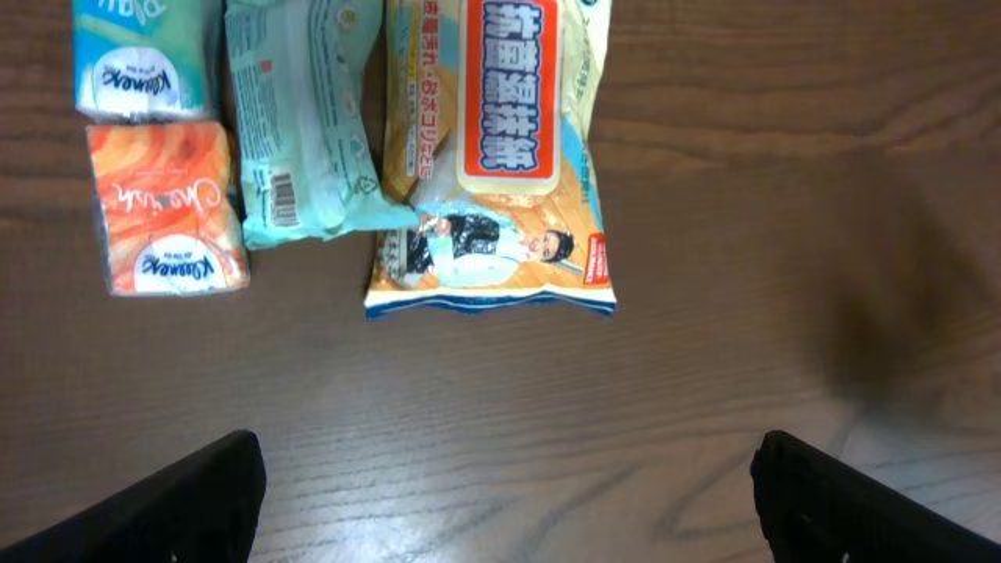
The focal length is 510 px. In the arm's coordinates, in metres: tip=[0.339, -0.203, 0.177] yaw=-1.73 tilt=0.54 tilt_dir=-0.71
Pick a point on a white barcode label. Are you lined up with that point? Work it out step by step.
White barcode label: at (283, 193)
Where the gripper would land: (398, 342)
Gap right in the picture ≈ -0.055 m
Gap up in the picture ≈ 0.072 m
Picture right, in the arm's axes = (cos(yaw), sin(yaw)) = (cos(-1.73), sin(-1.73)) = (-0.159, -0.987)
Picture up, in the arm's axes = (-sin(yaw), cos(yaw)) = (0.987, -0.159)
Move = gap right · picture right + gap up · picture up = -0.055 · (-0.159, -0.987) + 0.072 · (0.987, -0.159) = (0.080, 0.043) m
New position = tip + move = (0.339, -0.203) + (0.080, 0.043) = (0.419, -0.160) m
Distance to move = √(0.080² + 0.043²) = 0.091 m
Lined up (within 0.02 m)? 0.091 ≥ 0.02, so no
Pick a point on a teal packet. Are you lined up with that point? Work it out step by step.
Teal packet: at (301, 41)
Where the gripper would land: (398, 342)
Gap right in the picture ≈ -0.047 m
Gap up in the picture ≈ 0.134 m
Picture right, in the arm's axes = (cos(yaw), sin(yaw)) = (cos(-1.73), sin(-1.73)) = (-0.159, -0.987)
Picture up, in the arm's axes = (-sin(yaw), cos(yaw)) = (0.987, -0.159)
Move = gap right · picture right + gap up · picture up = -0.047 · (-0.159, -0.987) + 0.134 · (0.987, -0.159) = (0.140, 0.025) m
New position = tip + move = (0.339, -0.203) + (0.140, 0.025) = (0.479, -0.178) m
Distance to move = √(0.140² + 0.025²) = 0.142 m
Lined up (within 0.02 m)? 0.142 ≥ 0.02, so no
